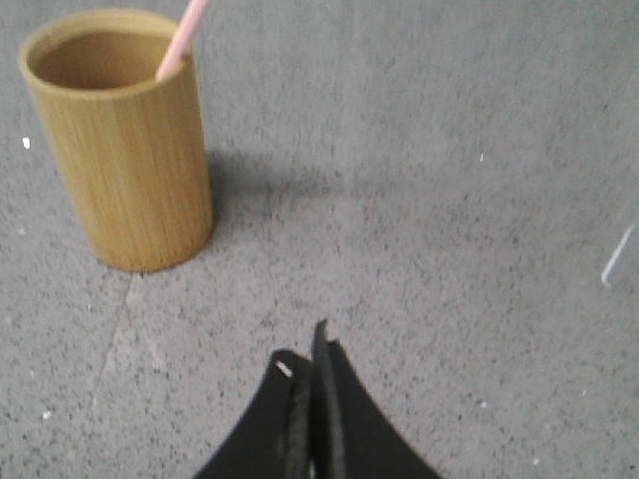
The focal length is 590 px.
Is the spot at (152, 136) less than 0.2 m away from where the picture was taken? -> No.
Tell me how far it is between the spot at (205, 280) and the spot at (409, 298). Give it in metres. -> 0.122 m.
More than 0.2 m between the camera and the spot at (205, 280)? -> Yes.
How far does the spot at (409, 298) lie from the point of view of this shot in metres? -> 0.348 m.
